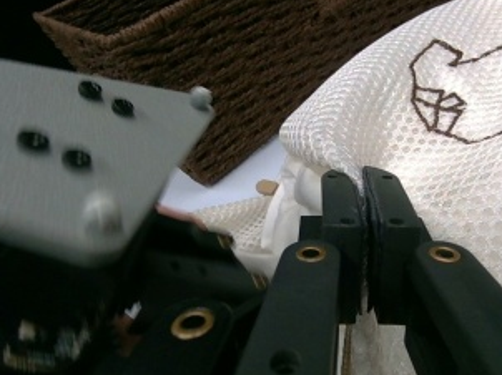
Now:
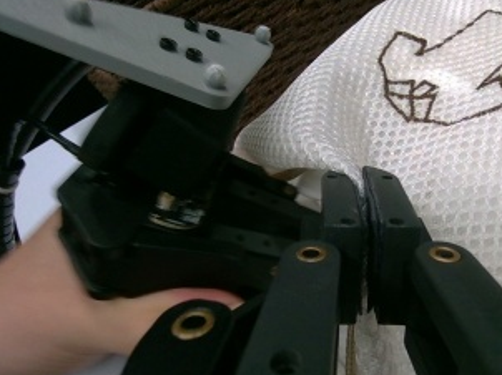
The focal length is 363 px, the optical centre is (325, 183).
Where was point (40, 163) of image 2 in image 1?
hidden
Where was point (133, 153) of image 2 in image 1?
moved
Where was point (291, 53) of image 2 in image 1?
[303, 69]
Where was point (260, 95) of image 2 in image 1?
[267, 112]
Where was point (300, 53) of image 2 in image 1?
[311, 69]
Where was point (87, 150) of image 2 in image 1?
moved
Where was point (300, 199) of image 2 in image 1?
hidden
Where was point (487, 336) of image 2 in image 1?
on the gripper
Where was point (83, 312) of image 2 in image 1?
out of view
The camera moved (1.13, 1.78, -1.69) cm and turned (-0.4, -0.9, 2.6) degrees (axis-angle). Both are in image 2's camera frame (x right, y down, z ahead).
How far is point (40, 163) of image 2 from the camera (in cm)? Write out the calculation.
Match in image 1: hidden, so can't triangulate
Depth ≈ 40.7 cm
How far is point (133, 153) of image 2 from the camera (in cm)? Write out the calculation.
Match in image 1: it moved, so can't triangulate
Depth ≈ 10.2 cm
